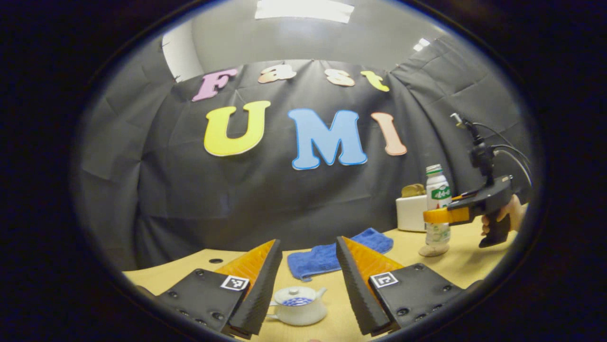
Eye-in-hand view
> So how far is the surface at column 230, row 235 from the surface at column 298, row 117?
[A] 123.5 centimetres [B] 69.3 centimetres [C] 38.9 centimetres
[B]
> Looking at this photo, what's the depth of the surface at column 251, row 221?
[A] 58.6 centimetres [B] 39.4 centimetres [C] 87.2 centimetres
[A]
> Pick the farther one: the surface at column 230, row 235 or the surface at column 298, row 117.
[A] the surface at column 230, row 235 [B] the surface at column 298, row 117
[B]
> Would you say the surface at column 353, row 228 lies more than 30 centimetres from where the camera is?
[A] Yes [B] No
[A]
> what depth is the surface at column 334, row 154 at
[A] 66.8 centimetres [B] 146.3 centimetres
[A]
